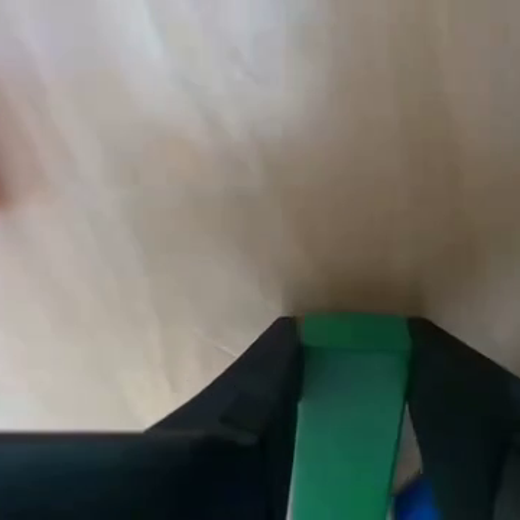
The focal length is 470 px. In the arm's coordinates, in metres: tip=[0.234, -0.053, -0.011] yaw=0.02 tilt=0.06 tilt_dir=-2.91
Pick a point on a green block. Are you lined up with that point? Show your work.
Green block: pixel (348, 397)
Spot straight below the gripper: (352, 346)
Gap right in the picture ≈ 0.000 m
Gap up in the picture ≈ -0.004 m
Picture right, in the arm's axes = (cos(yaw), sin(yaw)) = (cos(0.02), sin(0.02)) = (1.000, 0.020)
Picture up, in the arm's axes = (-sin(yaw), cos(yaw)) = (-0.020, 1.000)
Move = gap right * picture right + gap up * picture up = 0.000 * (1.000, 0.020) + (-0.004) * (-0.020, 1.000) = (0.000, -0.004) m
New position = tip + move = (0.234, -0.053) + (0.000, -0.004) = (0.234, -0.057) m
Distance to move = sqrt(0.000^2 + (-0.004)^2) = 0.004 m
Lined up (within 0.02 m)? 0.004 < 0.02, so yes
